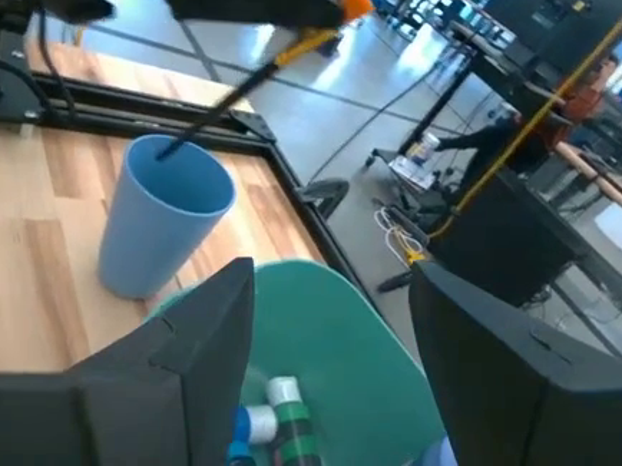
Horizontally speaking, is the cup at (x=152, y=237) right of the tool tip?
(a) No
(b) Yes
a
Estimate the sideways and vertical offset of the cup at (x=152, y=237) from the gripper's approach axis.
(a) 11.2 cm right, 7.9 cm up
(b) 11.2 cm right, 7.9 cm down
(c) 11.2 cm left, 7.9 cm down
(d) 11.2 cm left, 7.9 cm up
c
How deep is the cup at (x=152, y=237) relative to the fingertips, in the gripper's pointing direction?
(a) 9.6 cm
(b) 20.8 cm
b
